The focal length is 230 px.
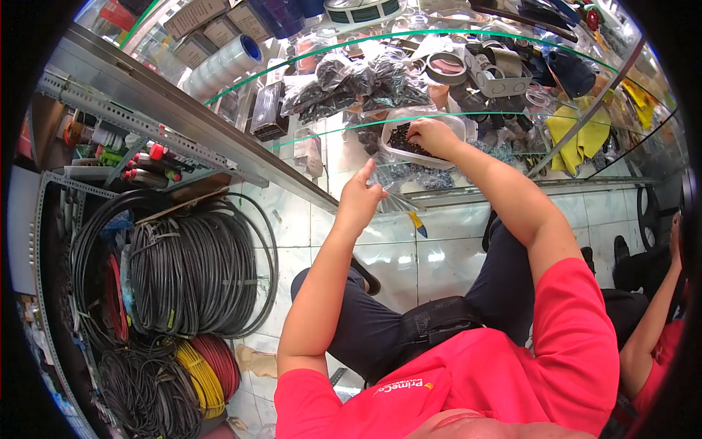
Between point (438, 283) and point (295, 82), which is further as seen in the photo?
point (438, 283)

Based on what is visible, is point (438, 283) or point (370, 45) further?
point (438, 283)

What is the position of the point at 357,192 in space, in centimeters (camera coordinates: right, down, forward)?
(0.5, -4.7, 32.7)

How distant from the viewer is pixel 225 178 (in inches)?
42.44

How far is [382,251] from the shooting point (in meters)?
0.807

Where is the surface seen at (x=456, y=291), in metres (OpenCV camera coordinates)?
(0.369, 0.238, 0.731)

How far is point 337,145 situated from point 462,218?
1.694ft

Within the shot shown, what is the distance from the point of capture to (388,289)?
30.90 inches

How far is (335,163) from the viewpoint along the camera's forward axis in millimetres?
751

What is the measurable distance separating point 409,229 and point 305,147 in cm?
47.2

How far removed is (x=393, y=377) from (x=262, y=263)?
0.810 meters

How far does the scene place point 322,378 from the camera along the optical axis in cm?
25.2

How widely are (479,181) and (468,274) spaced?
52.3 centimetres

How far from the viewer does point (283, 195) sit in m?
0.973

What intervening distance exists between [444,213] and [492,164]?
48.8cm

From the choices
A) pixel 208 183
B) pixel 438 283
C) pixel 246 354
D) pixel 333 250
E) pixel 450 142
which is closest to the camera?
pixel 333 250

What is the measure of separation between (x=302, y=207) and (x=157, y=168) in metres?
0.805

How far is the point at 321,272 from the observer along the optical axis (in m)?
0.306

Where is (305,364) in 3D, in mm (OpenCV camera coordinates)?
(-72, 203, 277)

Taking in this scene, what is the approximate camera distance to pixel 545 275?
0.585 feet

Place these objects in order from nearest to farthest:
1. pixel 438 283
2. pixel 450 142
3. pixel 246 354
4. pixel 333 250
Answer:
pixel 333 250 < pixel 450 142 < pixel 438 283 < pixel 246 354

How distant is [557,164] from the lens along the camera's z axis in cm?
41.3

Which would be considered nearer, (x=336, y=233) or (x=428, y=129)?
(x=336, y=233)
